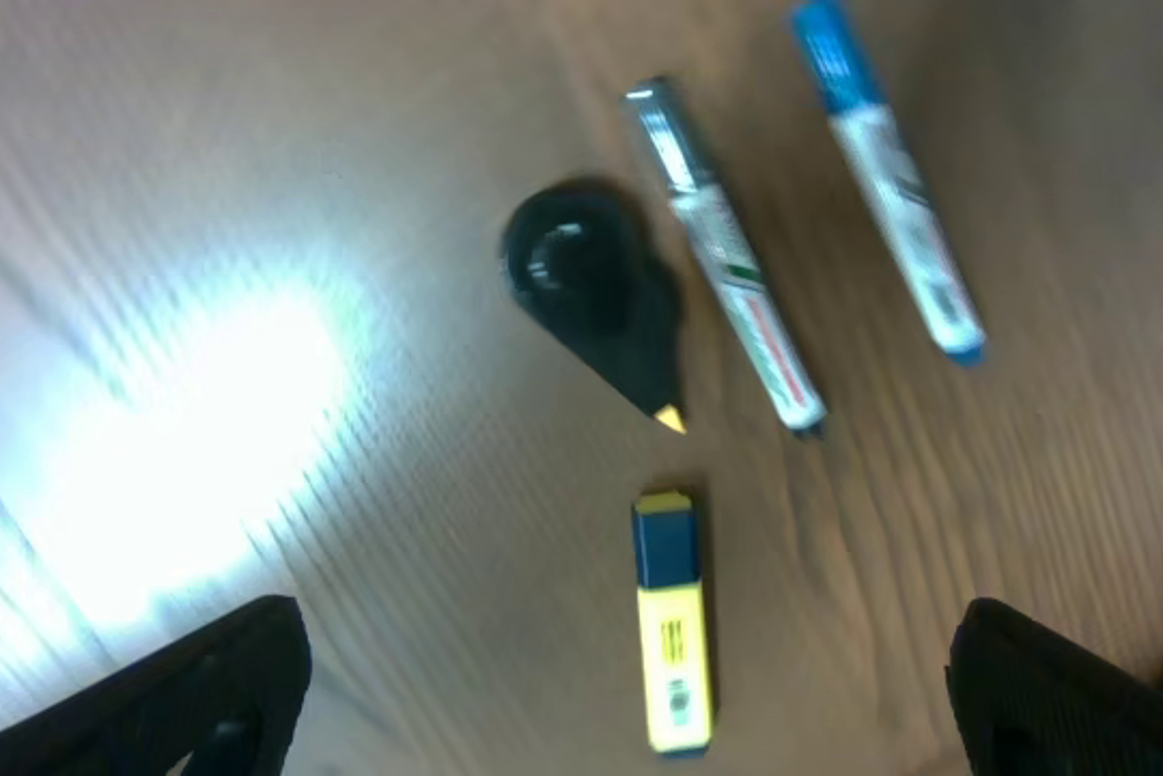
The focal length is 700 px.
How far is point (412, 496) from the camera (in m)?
0.27
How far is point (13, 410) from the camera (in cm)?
24.3
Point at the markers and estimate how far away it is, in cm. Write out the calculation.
Pixel: (726, 281)
Opposite edges: (642, 82), (810, 435)
Size in pixels = √((810 - 642)² + (435 - 82)²) = 391 px
Physical size ≈ 13.9 cm
Distance from the camera = focal length × physical size / size in pixels = 700 × 13.9 / 391 = 24.9 cm
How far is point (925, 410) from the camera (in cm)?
27.8
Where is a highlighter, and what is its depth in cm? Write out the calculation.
Pixel: (670, 583)
Opposite edges: (641, 627), (706, 622)
Size in pixels = √((706 - 641)² + (627 - 622)²) = 65 px
Physical size ≈ 2.5 cm
Distance from the camera = focal length × physical size / size in pixels = 700 × 2.5 / 65 = 26.9 cm
